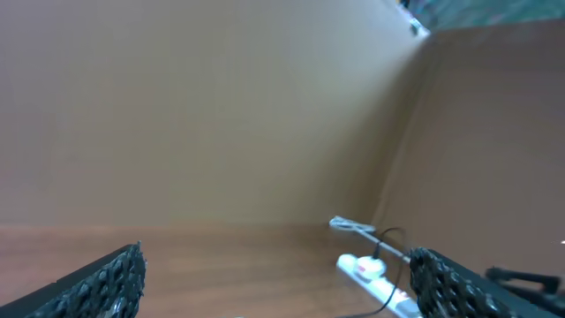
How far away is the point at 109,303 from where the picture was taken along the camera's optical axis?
3.11 inches

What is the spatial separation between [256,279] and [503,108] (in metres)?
0.84

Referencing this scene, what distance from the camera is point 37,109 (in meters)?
0.47

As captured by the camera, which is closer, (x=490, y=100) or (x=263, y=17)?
(x=263, y=17)

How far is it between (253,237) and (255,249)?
0.205ft

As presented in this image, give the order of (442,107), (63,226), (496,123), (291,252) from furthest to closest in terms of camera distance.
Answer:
(442,107)
(496,123)
(291,252)
(63,226)

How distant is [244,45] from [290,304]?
0.54 meters

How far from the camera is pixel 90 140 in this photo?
52.7 cm

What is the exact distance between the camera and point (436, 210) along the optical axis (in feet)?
3.04

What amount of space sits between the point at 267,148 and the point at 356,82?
1.155 feet

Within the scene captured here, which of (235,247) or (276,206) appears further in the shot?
(276,206)

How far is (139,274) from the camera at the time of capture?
9.2 cm

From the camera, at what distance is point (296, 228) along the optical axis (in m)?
0.89

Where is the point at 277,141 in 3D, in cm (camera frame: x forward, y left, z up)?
(77.4, 1.5, 4.9)

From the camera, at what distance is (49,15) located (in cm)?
44.4

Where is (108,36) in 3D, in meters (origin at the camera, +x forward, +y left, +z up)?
(0.494, 0.305, 0.215)

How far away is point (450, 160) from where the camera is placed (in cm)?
91.7
